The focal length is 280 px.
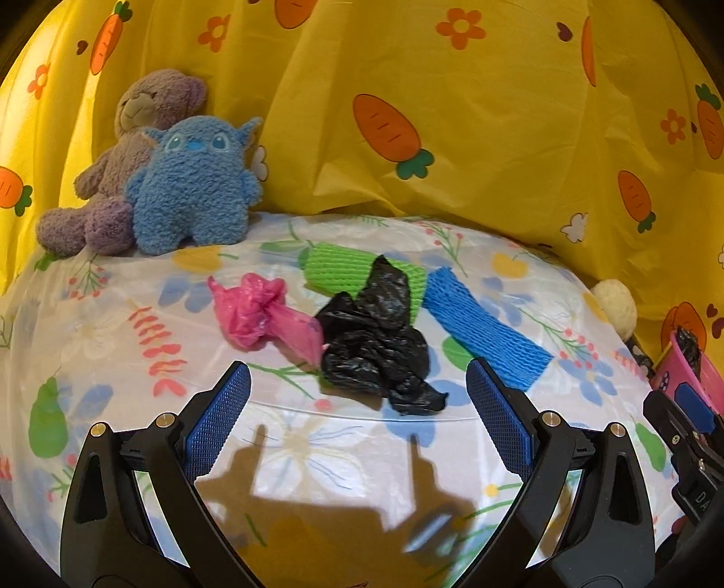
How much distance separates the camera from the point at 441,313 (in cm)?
27.9

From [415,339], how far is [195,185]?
0.306 m

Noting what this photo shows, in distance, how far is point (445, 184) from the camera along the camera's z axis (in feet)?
1.350

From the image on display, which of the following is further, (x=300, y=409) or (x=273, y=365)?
(x=273, y=365)

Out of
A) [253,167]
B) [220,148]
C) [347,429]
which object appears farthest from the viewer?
[253,167]

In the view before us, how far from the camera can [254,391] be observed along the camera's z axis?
0.181 m

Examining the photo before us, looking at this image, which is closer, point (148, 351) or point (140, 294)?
point (148, 351)

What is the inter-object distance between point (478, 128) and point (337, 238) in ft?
0.887

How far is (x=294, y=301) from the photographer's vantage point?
0.271m

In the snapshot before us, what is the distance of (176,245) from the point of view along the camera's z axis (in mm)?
303

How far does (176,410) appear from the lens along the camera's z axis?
0.489ft

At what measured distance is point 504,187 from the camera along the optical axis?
365 millimetres

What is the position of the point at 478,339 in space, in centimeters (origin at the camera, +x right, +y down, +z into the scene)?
(11.6, 5.0, 24.7)

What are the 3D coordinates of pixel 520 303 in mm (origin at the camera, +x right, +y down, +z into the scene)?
(217, 20, 324)

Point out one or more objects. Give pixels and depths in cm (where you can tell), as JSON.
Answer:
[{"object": "crumpled black bag", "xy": [378, 348], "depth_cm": 17.8}, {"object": "mauve bear", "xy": [135, 144]}, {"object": "yellow carrot curtain", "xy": [452, 113], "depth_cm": 33.9}, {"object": "green foam net", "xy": [357, 273]}, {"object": "blue foam net", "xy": [486, 332]}, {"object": "pink bucket", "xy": [692, 362]}]

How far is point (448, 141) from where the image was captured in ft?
1.215

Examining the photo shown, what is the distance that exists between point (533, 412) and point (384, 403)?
0.134 m

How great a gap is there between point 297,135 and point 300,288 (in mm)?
201
